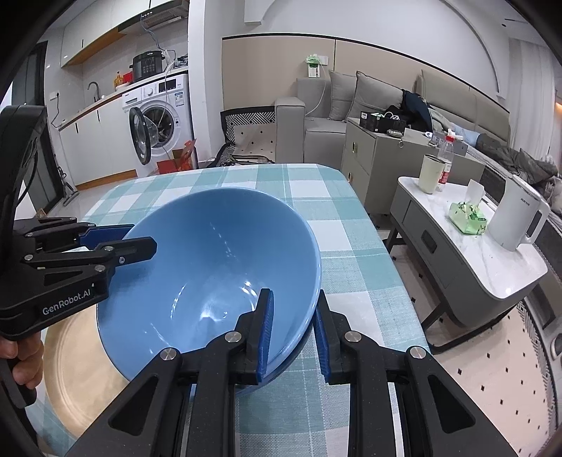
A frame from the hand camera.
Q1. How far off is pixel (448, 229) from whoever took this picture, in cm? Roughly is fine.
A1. It's roughly 49 centimetres from the lens.

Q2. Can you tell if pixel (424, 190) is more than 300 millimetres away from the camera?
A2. Yes.

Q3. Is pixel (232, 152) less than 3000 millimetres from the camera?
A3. Yes.

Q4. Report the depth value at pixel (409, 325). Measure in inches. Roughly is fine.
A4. The camera is 8 inches from pixel (409, 325).

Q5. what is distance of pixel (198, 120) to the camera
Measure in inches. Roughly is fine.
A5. It's 52 inches away.

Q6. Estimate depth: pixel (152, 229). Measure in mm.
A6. It's roughly 166 millimetres from the lens.

